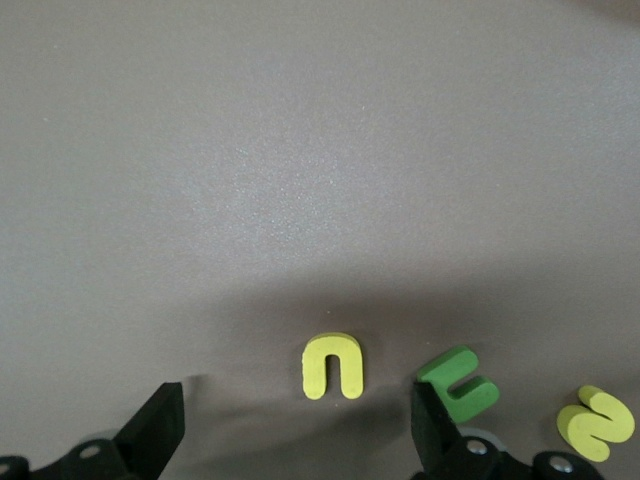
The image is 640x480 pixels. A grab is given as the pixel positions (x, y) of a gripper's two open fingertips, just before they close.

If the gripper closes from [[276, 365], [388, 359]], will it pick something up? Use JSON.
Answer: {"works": true}

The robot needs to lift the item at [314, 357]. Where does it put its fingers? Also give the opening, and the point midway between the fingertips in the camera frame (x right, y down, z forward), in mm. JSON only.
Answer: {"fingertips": [[275, 365], [390, 362]], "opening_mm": 46, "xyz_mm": [4, 47, 153]}

